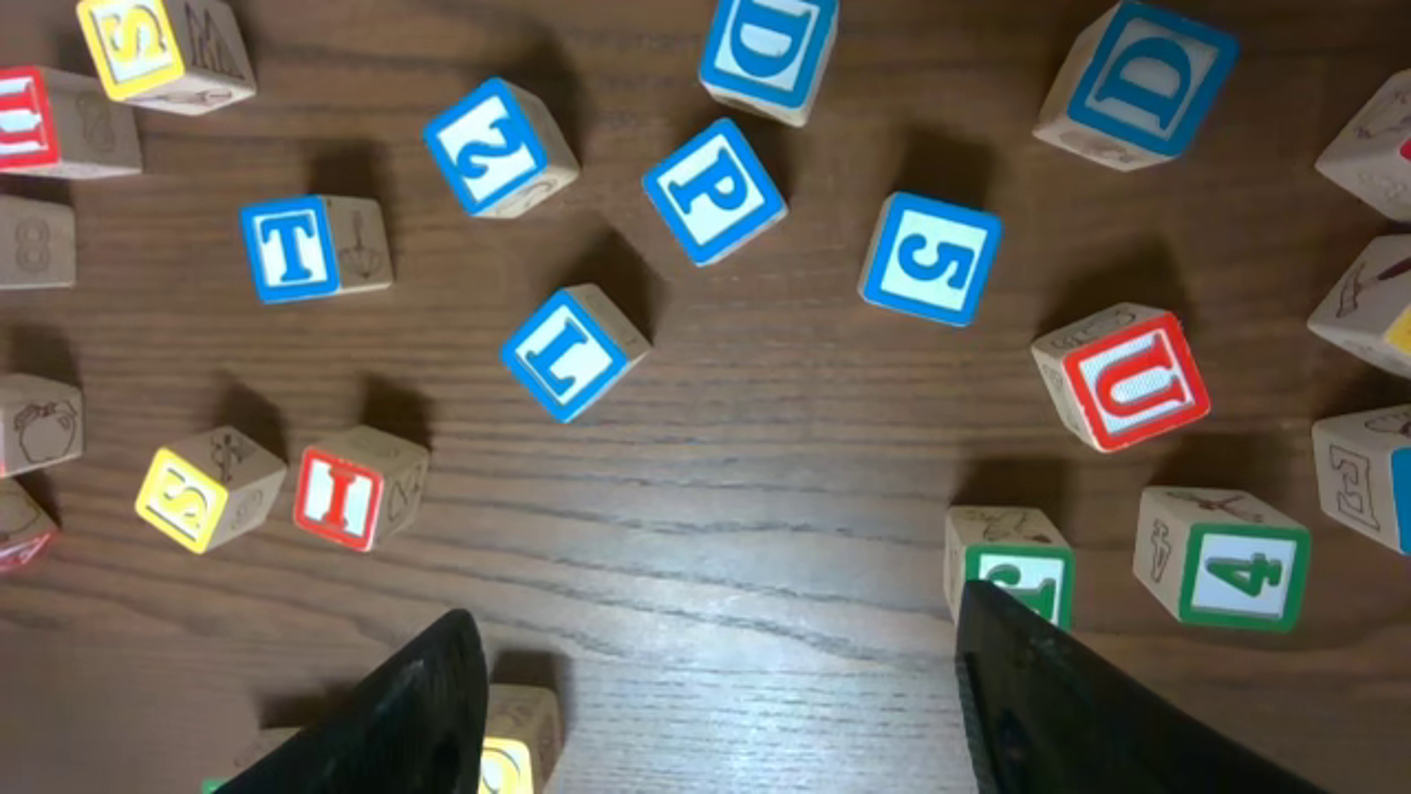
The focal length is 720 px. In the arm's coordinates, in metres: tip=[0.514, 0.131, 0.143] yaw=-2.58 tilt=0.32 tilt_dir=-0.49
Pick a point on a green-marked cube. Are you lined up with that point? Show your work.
Green-marked cube: at (1222, 561)
Spot straight below the gripper: (773, 433)
Offset right in the picture ≈ 0.126 m
Offset up in the picture ≈ -0.026 m
Picture right, in the arm's axes = (cos(yaw), sin(yaw)) = (cos(-2.58), sin(-2.58)) = (-0.846, -0.533)
Picture up, in the arm's axes = (-sin(yaw), cos(yaw)) = (0.533, -0.846)
Move = offset right × picture right + offset up × picture up = 0.126 × (-0.846, -0.533) + (-0.026) × (0.533, -0.846) = (-0.120, -0.045) m
Goal = tip + move = (0.514, 0.131) + (-0.120, -0.045) = (0.394, 0.086) m
Length of the move = √((-0.120)² + (-0.045)²) = 0.128 m
Lined up (within 0.02 m)? 0.128 ≥ 0.02, so no
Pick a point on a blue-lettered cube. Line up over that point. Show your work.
Blue-lettered cube: at (576, 349)
Spot straight below the gripper: (773, 433)
Offset right in the picture ≈ -0.057 m
Offset up in the picture ≈ 0.030 m
Picture right, in the arm's axes = (cos(yaw), sin(yaw)) = (cos(-2.58), sin(-2.58)) = (-0.846, -0.533)
Picture up, in the arm's axes = (-sin(yaw), cos(yaw)) = (0.533, -0.846)
Move = offset right × picture right + offset up × picture up = -0.057 × (-0.846, -0.533) + 0.030 × (0.533, -0.846) = (0.064, 0.005) m
Goal = tip + move = (0.514, 0.131) + (0.064, 0.005) = (0.578, 0.136) m
Length of the move = √(0.064² + 0.005²) = 0.064 m
Lined up already (within 0.02 m)? 0.064 ≥ 0.02, so no
